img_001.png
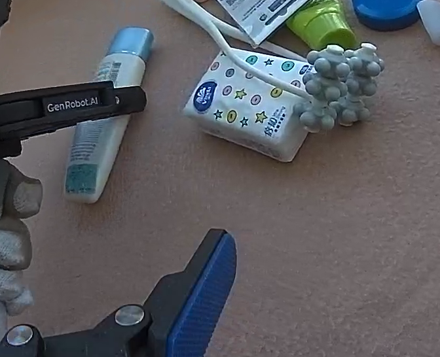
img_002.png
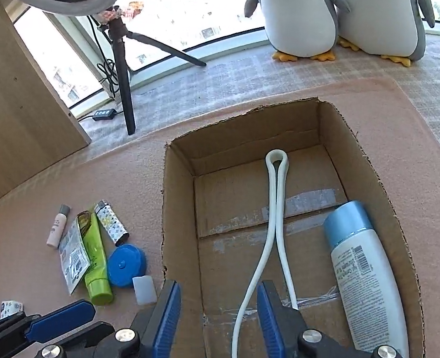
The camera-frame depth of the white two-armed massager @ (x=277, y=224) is 216 millimetres.
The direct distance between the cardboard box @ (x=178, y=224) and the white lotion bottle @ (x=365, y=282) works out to 161 millimetres.
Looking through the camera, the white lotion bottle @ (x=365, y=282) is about 143 millimetres away.
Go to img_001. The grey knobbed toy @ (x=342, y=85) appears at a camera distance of 186 millimetres.
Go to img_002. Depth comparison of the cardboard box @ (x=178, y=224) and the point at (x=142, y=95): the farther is the point at (x=142, y=95).
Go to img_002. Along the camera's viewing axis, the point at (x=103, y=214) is 309 millimetres out.
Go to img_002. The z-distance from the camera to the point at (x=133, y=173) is 346 millimetres.
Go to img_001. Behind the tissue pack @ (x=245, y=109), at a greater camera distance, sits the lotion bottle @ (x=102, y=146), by 50 millimetres.
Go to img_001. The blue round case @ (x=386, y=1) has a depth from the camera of 224 millimetres.
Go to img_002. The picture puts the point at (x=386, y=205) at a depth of 151 millimetres.
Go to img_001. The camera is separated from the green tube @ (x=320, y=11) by 233 millimetres.
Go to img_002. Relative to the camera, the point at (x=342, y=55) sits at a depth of 367 millimetres.
